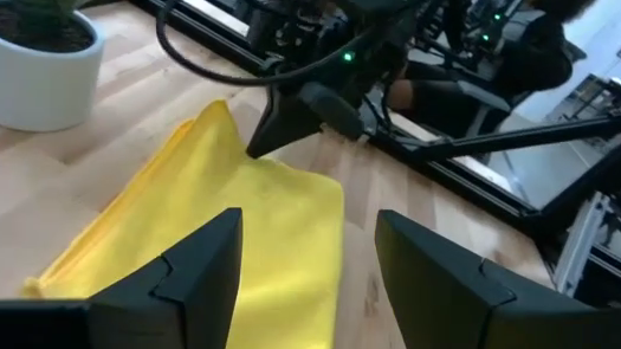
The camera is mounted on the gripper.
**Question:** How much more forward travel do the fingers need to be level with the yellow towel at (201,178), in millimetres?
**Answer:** 228 millimetres

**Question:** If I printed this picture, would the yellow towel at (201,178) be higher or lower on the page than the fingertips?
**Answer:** Higher

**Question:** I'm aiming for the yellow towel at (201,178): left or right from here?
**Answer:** Left

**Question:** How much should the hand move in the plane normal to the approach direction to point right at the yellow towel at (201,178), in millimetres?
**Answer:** 84 millimetres left; 78 millimetres down

